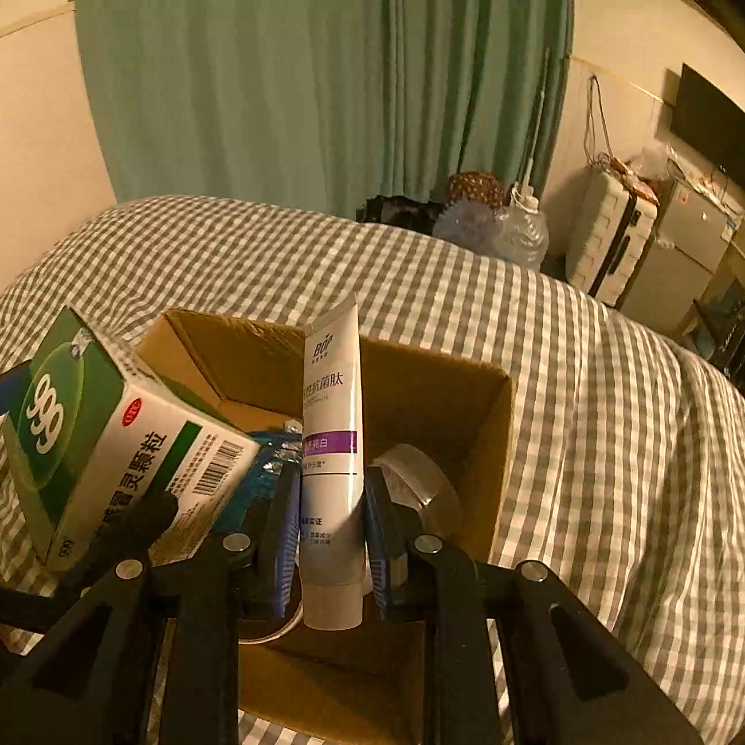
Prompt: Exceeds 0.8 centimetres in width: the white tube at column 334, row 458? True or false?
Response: true

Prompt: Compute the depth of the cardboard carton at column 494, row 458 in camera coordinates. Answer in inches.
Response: Looks like 6.1 inches.

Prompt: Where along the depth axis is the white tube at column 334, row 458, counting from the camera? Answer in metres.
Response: Approximately 0.106 metres.

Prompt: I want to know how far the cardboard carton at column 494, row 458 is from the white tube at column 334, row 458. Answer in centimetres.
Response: About 9.3 centimetres, straight-line.

